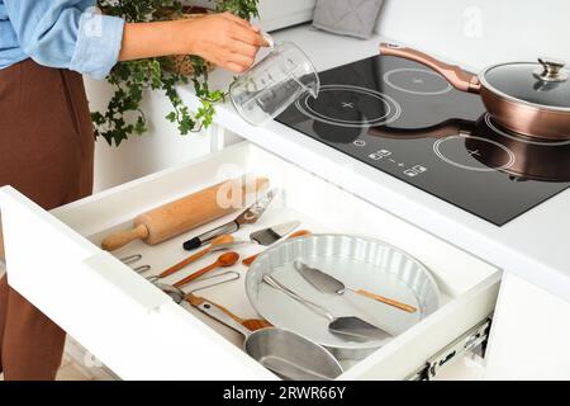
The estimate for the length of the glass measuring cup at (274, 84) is 0.13 m.
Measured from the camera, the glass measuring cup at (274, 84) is 1.87 m away.
